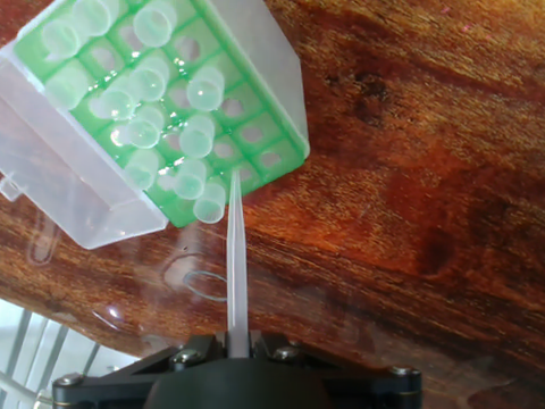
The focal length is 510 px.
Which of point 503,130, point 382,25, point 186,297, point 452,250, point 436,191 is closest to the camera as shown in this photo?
point 382,25

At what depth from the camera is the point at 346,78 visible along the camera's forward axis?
14.48 inches

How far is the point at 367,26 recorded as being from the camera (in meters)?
0.347

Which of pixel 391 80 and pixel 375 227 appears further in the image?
pixel 375 227

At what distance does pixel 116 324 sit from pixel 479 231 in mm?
355

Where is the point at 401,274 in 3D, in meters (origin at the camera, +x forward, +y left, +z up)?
(0.472, -0.116, -0.063)

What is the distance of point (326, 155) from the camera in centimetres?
40.3

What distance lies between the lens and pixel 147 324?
51.6 centimetres

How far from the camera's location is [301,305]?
49.7 centimetres

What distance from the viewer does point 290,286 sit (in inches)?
19.03

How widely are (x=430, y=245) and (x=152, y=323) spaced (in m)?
0.278

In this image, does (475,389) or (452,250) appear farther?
(475,389)

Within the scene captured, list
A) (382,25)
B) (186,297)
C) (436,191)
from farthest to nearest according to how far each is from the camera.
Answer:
(186,297) → (436,191) → (382,25)

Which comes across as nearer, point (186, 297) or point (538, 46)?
point (538, 46)

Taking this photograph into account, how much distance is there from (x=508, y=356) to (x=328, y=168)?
288 millimetres

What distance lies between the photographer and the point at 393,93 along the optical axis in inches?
14.72

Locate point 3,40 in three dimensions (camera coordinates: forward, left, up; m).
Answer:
(0.355, 0.190, 0.116)

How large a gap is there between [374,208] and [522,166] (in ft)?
0.377

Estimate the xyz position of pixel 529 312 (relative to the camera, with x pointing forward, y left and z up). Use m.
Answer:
(0.495, -0.239, -0.101)

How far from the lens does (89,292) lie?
0.492 meters

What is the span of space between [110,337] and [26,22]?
0.320 m

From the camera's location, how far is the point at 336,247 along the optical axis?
0.455m

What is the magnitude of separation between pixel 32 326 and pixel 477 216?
44.2 centimetres
